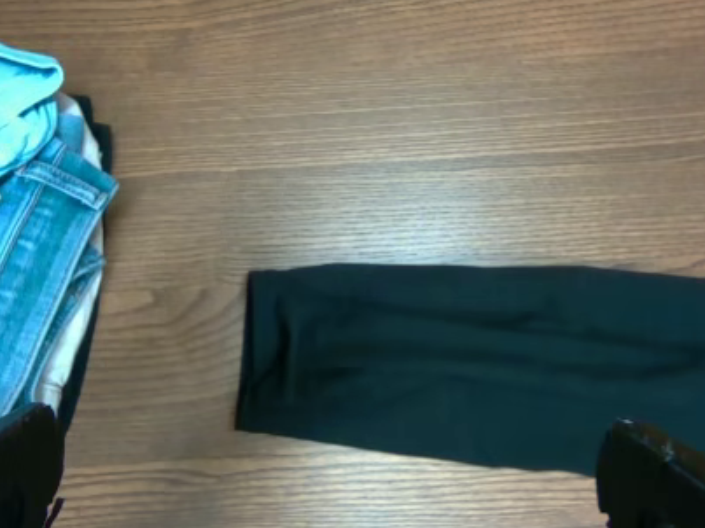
does the dark cloth seen at [466, 364] fall within 50 centimeters of gripper tips
=> Yes.
